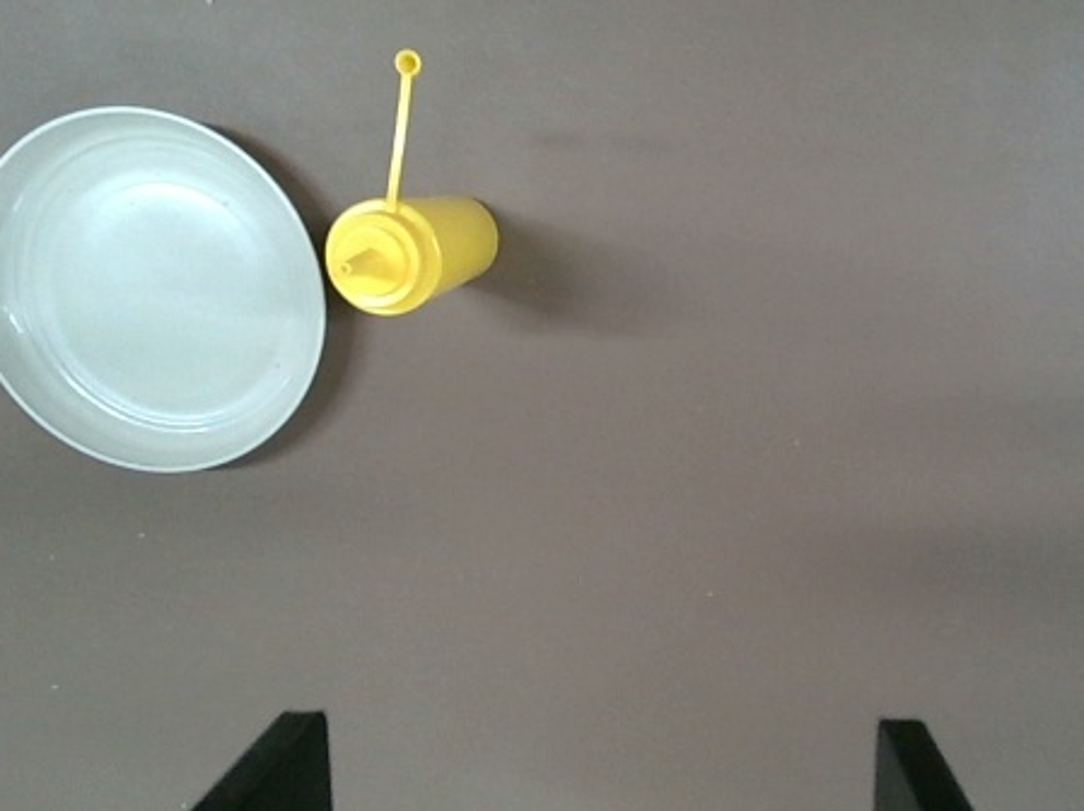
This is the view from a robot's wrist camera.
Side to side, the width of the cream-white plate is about 8in.
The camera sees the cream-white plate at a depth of 20in.
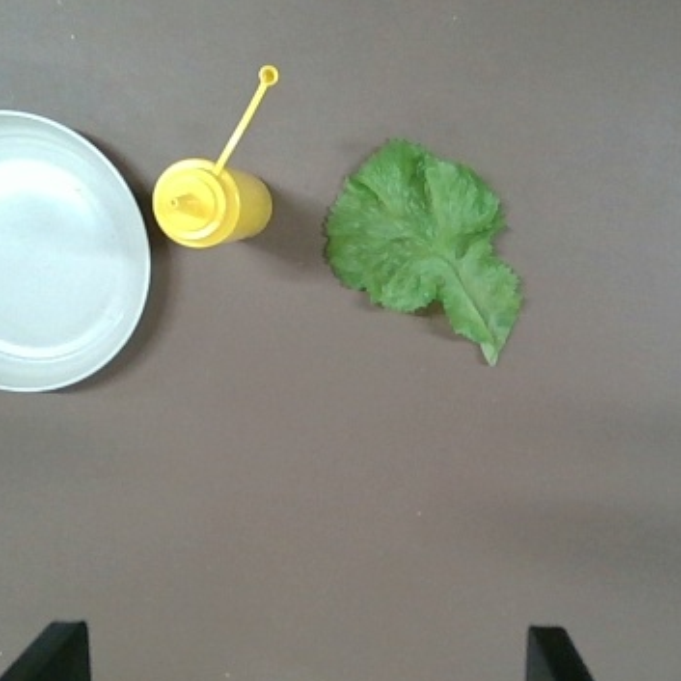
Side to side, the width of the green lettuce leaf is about 6in.
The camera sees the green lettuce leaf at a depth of 21in.
